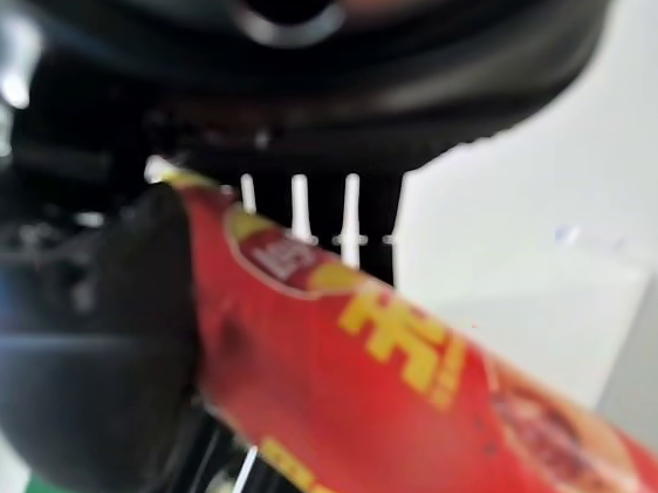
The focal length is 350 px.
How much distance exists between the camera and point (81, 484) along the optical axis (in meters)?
0.054

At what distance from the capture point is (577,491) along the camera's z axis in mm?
61

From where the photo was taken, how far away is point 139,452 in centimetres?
5.7

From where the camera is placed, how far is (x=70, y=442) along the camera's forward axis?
51 mm

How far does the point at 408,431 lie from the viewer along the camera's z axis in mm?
65

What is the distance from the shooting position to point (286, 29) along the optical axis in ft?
0.163

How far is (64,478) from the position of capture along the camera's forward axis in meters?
0.053

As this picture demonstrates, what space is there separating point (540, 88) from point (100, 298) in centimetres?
7.6

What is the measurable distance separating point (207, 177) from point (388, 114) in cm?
5.8

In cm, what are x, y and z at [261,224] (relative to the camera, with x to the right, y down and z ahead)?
(-1.5, -0.5, 8.0)

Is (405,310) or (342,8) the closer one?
(342,8)

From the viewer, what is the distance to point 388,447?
0.209 feet

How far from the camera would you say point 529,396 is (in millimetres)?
71

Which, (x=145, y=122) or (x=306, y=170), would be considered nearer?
(x=145, y=122)

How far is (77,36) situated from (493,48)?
0.056 m

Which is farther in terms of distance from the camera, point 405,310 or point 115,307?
point 405,310

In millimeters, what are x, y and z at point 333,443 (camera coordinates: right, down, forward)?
(1, 35, 63)

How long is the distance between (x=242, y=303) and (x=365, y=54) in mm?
46

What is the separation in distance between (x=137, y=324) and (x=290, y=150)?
38mm

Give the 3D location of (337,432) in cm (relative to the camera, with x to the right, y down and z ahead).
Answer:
(0.2, 3.3, 6.3)
